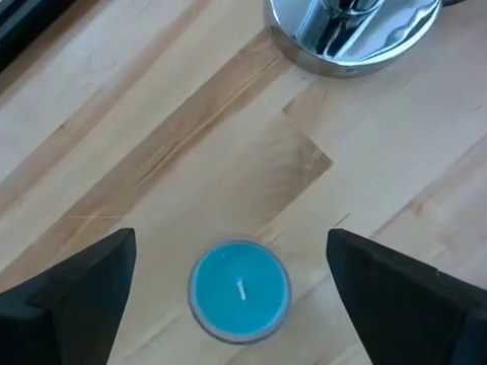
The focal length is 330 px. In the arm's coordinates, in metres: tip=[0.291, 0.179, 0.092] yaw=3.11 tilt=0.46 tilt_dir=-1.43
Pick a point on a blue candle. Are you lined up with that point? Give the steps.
Blue candle: pixel (238, 283)
Where the gripper would land: (232, 232)
Gap right in the picture ~ 0.003 m
Gap up in the picture ~ -0.024 m
Picture right, in the arm's axes = (cos(yaw), sin(yaw)) = (cos(3.11), sin(3.11)) = (-1.000, 0.032)
Picture up, in the arm's axes = (-sin(yaw), cos(yaw)) = (-0.032, -1.000)
Move = gap right * picture right + gap up * picture up = 0.003 * (-1.000, 0.032) + (-0.024) * (-0.032, -1.000) = (-0.002, 0.024) m
Goal = tip + move = (0.291, 0.179) + (-0.002, 0.024) = (0.289, 0.203) m
Distance to move = sqrt((-0.002)**2 + 0.024**2) = 0.024 m
Lined up (within 0.02 m)? 0.024 >= 0.02, so no
